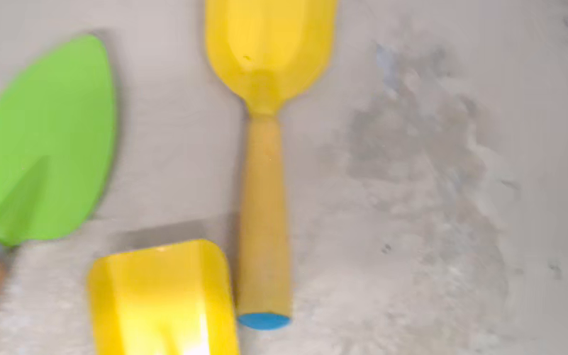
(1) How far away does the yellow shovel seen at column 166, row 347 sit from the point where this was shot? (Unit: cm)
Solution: 22.0
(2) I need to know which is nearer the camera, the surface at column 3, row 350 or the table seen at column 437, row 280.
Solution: surface at column 3, row 350
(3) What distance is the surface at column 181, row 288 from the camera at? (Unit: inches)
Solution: 8.9
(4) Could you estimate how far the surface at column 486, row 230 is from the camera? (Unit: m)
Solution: 0.310
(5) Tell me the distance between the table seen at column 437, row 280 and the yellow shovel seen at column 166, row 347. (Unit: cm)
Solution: 15.6
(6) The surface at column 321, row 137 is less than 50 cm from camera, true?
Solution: yes
